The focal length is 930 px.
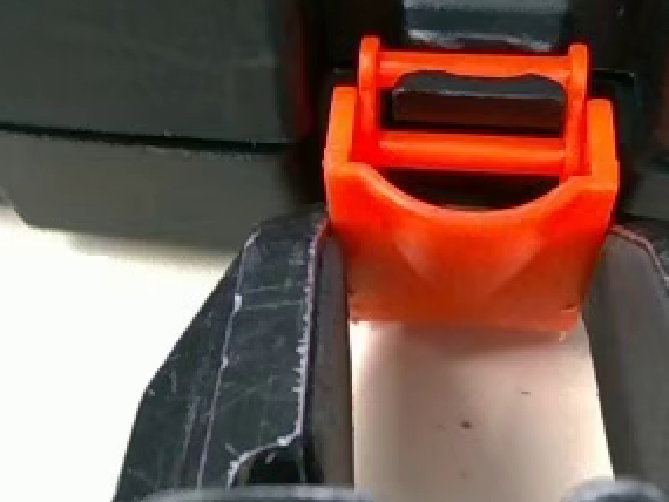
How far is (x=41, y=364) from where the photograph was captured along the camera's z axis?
0.12 meters

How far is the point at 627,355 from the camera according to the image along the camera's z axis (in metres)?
0.09

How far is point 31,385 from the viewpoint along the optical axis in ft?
0.40

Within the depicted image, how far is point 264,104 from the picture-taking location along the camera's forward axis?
9.1 cm

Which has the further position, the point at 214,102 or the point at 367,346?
the point at 367,346

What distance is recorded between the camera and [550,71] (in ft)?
0.29

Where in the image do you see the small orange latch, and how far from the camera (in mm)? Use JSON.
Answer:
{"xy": [472, 207], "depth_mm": 98}

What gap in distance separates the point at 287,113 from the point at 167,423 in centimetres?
3.7

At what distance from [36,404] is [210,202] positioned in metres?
0.04

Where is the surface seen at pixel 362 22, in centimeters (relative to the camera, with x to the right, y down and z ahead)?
(0.3, -2.4, 9.4)

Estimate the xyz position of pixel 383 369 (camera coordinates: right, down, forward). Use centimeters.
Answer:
(0.7, 1.6, 12.4)

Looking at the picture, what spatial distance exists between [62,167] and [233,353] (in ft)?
0.16

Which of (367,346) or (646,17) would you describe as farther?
(367,346)

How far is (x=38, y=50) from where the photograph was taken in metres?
0.09

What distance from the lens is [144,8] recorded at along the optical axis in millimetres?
84

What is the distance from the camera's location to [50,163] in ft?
0.36

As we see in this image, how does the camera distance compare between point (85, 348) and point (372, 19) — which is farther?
point (85, 348)

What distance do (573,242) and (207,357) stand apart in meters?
0.04
